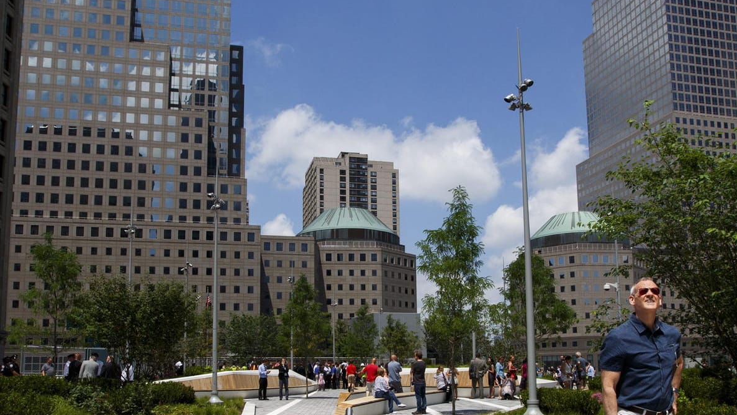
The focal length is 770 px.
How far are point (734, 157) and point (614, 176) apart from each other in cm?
344

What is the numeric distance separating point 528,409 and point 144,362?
2049 cm

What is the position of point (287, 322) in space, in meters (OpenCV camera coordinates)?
(-6.52, 9.47, 63.23)

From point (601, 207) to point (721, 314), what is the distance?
3.23 meters

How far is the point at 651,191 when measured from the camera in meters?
14.0

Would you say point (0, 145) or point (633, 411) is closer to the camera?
point (633, 411)

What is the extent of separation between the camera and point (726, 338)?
12.9m

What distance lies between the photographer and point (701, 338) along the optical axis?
45.8 feet

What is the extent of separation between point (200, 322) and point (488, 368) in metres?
27.9

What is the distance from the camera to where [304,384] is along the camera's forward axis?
4094 cm

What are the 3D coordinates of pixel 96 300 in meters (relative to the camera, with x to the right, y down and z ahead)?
(-9.71, 3.38, 28.43)

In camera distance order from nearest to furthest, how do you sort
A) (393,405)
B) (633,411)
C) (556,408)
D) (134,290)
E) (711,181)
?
(633,411)
(711,181)
(556,408)
(393,405)
(134,290)

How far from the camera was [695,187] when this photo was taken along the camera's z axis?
42.9ft

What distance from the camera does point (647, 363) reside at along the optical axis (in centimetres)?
518

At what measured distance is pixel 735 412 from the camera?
963 centimetres

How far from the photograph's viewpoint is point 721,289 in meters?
12.4

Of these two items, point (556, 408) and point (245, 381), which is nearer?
point (556, 408)

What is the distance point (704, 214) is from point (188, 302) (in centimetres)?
2467

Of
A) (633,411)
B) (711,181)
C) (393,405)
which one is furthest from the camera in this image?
(393,405)

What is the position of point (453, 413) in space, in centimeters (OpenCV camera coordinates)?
(262, 633, 2314)

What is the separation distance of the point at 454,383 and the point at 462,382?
1251cm

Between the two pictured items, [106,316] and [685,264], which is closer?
[685,264]

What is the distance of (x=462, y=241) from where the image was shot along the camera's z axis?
1062 inches
